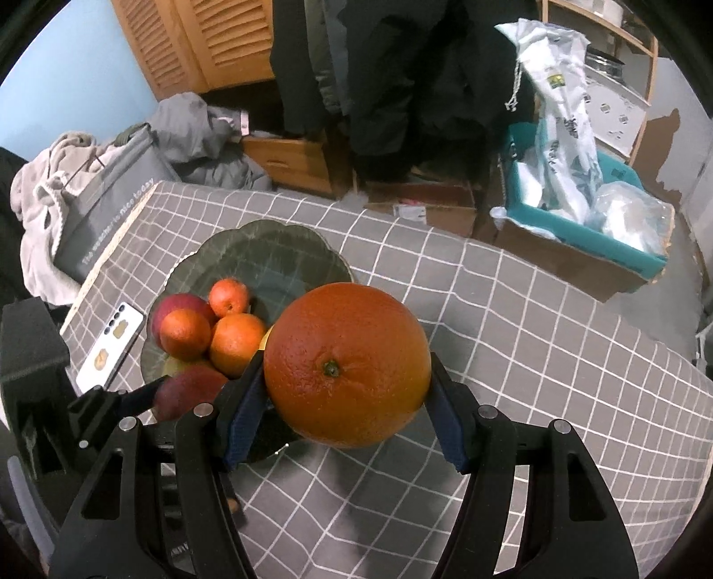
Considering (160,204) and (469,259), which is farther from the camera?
(160,204)

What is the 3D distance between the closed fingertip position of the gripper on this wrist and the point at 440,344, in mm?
116

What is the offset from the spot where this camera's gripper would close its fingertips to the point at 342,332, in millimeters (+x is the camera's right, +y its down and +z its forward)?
(-2, -22, -38)

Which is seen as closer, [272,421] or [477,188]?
[272,421]

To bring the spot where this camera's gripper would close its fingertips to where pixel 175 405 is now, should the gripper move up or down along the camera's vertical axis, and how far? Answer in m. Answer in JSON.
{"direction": "down", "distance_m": 0.039}

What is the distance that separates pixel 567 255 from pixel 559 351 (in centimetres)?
23.3

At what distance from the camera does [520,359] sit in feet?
0.68

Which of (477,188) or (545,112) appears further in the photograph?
(477,188)

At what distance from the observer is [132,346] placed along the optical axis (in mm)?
294

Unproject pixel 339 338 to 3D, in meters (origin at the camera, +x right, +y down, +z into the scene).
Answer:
(-0.002, 0.016, 0.090)

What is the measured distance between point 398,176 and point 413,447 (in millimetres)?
703

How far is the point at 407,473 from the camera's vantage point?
0.17m

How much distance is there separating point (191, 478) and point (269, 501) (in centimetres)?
19.9

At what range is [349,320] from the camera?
0.09 metres

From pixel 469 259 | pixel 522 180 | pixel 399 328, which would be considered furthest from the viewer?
pixel 522 180

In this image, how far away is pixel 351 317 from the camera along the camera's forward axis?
0.09m

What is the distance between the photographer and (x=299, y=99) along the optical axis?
460 millimetres

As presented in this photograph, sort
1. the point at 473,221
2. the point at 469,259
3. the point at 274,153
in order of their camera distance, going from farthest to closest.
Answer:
1. the point at 274,153
2. the point at 473,221
3. the point at 469,259

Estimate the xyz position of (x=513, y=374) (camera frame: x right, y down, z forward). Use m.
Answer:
(0.148, 0.076, 0.202)

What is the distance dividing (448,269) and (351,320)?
0.611 ft

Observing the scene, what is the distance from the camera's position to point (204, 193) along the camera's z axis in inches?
14.95

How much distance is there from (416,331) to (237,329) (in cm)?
17.4

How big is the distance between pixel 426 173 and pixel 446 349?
24.90 inches

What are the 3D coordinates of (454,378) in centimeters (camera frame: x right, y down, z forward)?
(8.8, 7.3, 20.1)

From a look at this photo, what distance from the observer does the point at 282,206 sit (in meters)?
0.34

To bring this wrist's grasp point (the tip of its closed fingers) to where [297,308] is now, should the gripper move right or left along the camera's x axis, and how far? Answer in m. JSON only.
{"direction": "left", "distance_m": 0.019}

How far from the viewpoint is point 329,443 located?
93 mm
